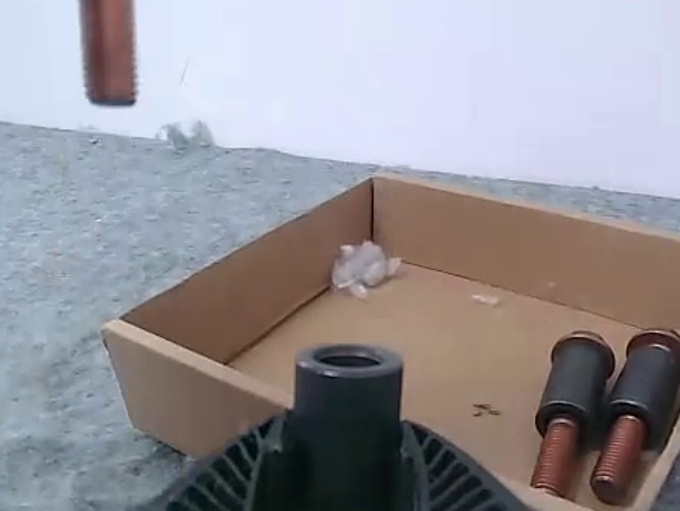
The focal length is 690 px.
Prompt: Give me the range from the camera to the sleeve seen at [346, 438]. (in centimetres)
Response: 11.6

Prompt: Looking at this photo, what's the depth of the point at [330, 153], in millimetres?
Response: 497

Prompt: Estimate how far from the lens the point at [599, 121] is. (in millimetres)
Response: 407

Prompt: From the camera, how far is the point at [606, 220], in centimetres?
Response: 27.6

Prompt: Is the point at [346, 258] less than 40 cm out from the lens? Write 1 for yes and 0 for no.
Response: 1

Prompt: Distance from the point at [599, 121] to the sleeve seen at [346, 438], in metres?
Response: 0.347

